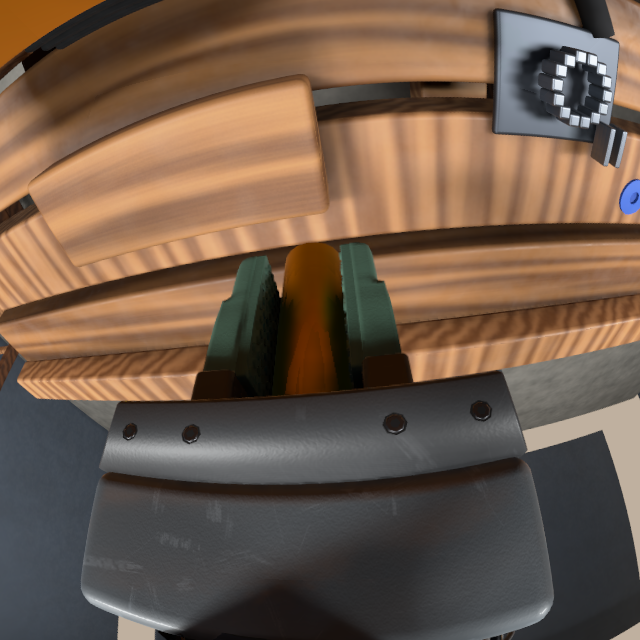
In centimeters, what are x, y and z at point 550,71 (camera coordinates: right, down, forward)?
(20.0, -21.6, 18.0)

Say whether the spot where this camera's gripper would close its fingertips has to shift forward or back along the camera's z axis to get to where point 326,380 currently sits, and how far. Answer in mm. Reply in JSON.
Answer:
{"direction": "back", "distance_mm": 38}

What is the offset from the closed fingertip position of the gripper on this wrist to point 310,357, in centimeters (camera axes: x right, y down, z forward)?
(0.1, 2.4, -3.3)

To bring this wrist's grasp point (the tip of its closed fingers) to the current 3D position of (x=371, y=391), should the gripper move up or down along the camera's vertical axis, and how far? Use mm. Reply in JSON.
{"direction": "down", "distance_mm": 28}

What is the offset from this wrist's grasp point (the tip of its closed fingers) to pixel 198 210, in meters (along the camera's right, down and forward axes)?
(-0.104, -0.084, 0.139)

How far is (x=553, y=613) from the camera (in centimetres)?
232.9

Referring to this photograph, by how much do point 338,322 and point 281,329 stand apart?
0.064 ft

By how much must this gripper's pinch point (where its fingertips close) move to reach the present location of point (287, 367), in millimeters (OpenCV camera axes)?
(-6, 27, -33)

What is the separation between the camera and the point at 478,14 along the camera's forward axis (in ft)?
0.580

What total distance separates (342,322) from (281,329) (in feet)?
0.069

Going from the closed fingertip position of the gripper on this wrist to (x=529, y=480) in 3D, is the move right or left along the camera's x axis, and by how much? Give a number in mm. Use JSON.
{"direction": "right", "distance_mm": 42}

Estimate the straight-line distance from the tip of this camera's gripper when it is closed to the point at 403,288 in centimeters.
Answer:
31.5

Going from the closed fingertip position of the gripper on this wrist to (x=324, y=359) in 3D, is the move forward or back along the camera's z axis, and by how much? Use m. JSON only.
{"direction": "back", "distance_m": 0.033}

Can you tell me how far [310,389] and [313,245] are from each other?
0.069 m

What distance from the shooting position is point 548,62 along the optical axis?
0.177 metres

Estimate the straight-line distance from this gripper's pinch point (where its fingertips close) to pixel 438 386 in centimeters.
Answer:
7.6

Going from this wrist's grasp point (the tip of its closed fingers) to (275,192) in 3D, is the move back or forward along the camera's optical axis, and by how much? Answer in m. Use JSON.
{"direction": "forward", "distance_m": 0.130}

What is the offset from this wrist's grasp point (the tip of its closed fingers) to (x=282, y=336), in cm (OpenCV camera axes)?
(-0.9, 1.9, -2.2)

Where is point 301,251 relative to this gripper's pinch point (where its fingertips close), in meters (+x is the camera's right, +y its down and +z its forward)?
(-0.004, -0.015, 0.005)

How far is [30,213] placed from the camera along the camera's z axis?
32.9 centimetres
